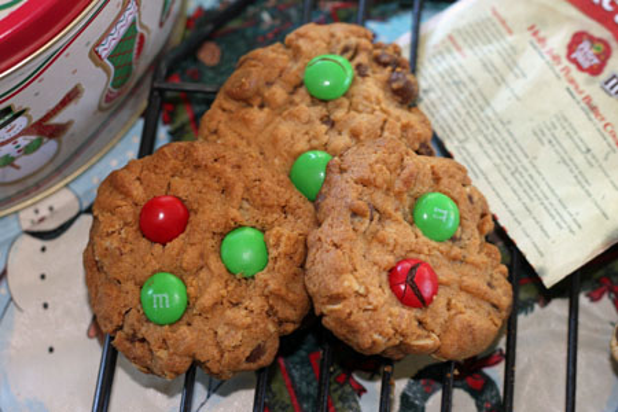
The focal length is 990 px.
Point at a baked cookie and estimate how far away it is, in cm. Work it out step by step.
Location: (197, 260)
Opposite edges: (186, 370), (205, 144)
Size in pixels = sqrt((205 - 186)^2 + (370 - 144)^2) = 227 px
True size: about 6.3 cm
Distance = focal length * true size / size in pixels = 990 * 6.3 / 227 = 27.5 cm
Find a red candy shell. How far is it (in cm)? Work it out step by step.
Location: (164, 219)
Opposite edges: (142, 232), (183, 205)
Size in pixels = sqrt((183 - 142)^2 + (232 - 205)^2) = 49 px
True size: about 1.4 cm
Distance = focal length * true size / size in pixels = 990 * 1.4 / 49 = 28.3 cm
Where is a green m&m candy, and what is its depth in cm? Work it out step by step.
Location: (164, 298)
Opposite edges: (162, 272), (164, 323)
Size in pixels = sqrt((164 - 162)^2 + (323 - 272)^2) = 51 px
True size: about 1.4 cm
Distance = focal length * true size / size in pixels = 990 * 1.4 / 51 = 27.2 cm
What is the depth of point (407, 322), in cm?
26.6
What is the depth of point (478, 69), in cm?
33.1
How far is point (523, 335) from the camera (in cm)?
31.2
